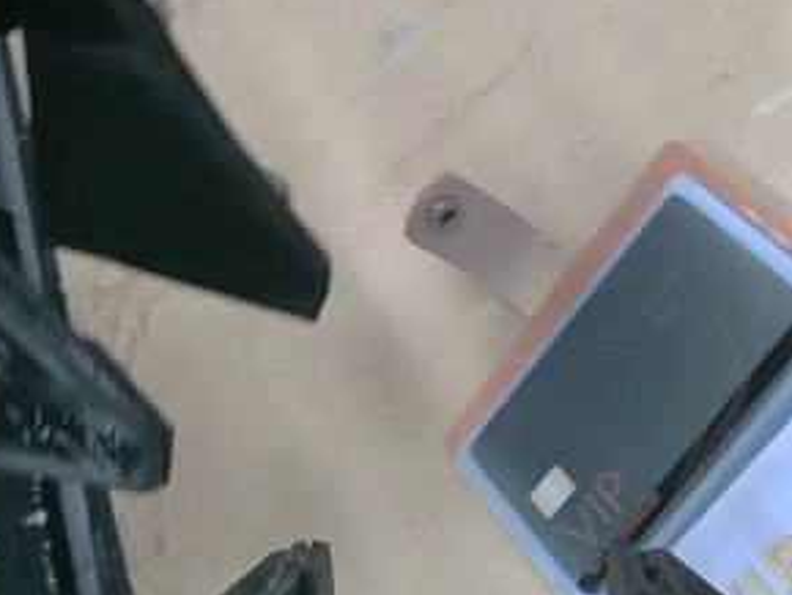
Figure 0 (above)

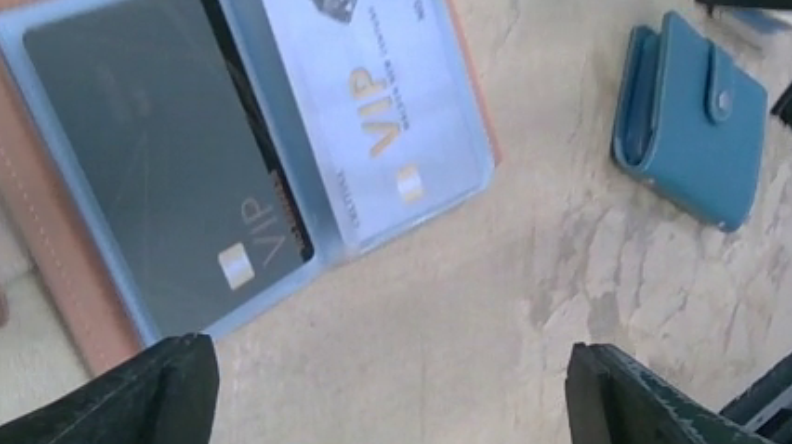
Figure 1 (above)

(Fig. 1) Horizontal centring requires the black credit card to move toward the right.
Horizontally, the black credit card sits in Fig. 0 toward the right.
